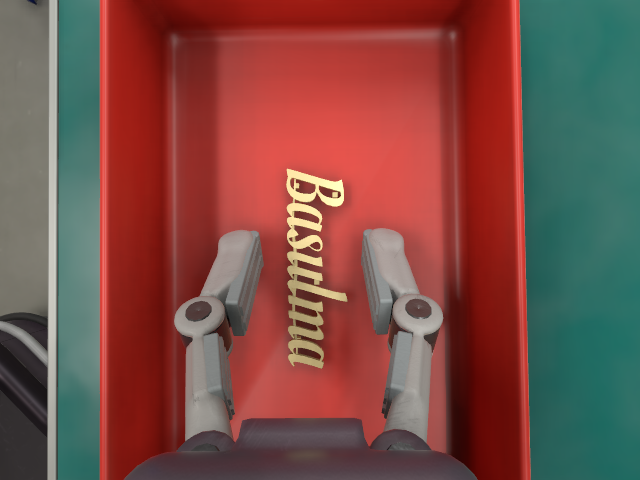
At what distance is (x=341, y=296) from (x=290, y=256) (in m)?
0.024

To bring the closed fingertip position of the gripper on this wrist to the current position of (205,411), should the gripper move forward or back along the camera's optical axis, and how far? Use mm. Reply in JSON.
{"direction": "back", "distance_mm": 44}

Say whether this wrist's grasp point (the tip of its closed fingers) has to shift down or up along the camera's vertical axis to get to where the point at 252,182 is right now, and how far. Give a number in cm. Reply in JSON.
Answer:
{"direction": "up", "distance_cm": 3.1}

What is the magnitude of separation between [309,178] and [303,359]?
67mm

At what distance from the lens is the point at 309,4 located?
0.123 meters

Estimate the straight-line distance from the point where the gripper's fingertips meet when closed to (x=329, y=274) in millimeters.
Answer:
18

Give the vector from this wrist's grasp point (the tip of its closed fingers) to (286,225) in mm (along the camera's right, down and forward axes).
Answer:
(-10, -14, 17)

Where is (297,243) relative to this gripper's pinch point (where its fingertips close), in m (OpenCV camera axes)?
(-0.005, -0.007, 0.011)

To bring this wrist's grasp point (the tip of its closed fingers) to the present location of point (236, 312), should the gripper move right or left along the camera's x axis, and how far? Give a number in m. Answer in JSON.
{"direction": "left", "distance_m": 0.020}

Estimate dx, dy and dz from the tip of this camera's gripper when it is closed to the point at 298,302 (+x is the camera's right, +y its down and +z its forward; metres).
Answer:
(-0.005, 0.015, 0.010)

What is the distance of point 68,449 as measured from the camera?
0.139m

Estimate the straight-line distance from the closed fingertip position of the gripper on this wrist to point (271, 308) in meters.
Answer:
0.029

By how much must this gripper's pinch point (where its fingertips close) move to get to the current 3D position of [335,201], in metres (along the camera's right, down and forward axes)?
(0.009, -0.023, 0.011)

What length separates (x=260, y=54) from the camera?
0.452ft

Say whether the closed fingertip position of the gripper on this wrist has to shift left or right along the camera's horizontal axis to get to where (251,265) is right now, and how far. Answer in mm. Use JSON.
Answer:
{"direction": "left", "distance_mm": 19}

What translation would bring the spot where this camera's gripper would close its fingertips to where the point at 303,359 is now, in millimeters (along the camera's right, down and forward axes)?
(-3, 35, 10)

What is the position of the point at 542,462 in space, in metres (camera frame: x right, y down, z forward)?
(0.085, 0.085, 0.136)

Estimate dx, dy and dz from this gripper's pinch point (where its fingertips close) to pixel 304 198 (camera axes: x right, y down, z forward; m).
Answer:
(-0.003, -0.024, 0.011)

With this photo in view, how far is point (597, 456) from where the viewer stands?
0.446 feet
